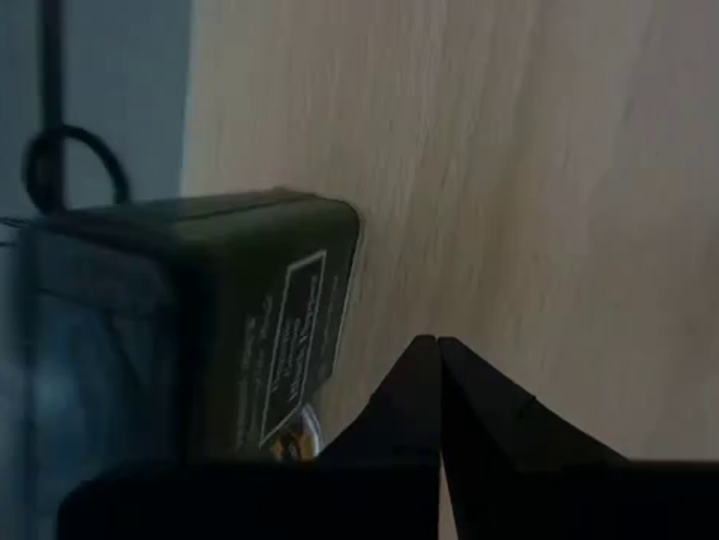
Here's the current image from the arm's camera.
Prompt: Of point <650, 260> and point <62, 279>, which has the smaller depth?
Response: Looks like point <62, 279>.

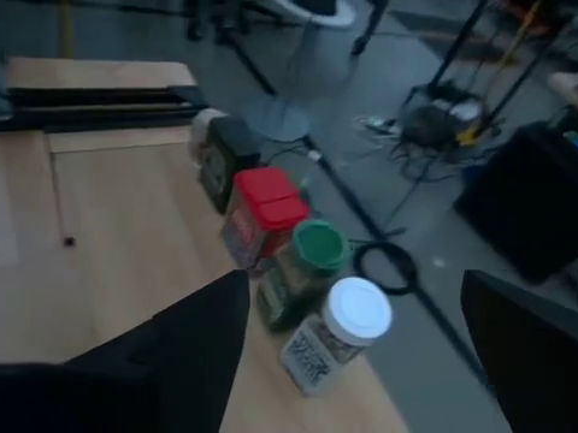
Prompt: Of point <388, 321> and point <53, 219>, which has the smaller depth?
Response: Looks like point <388, 321>.

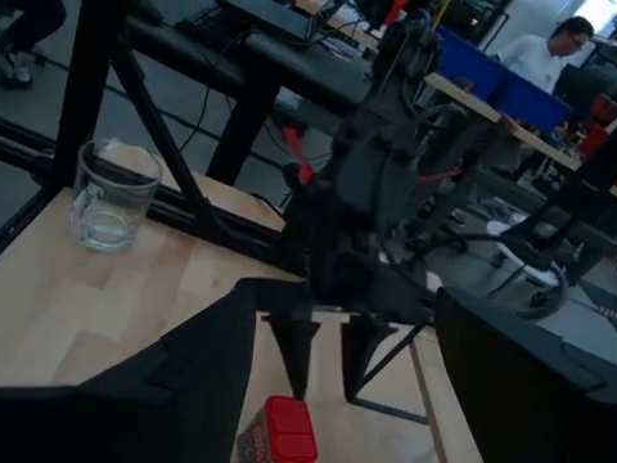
Prompt: Of point <440, 381> and point <561, 125>, which has the smaller depth?
Response: Looks like point <440, 381>.

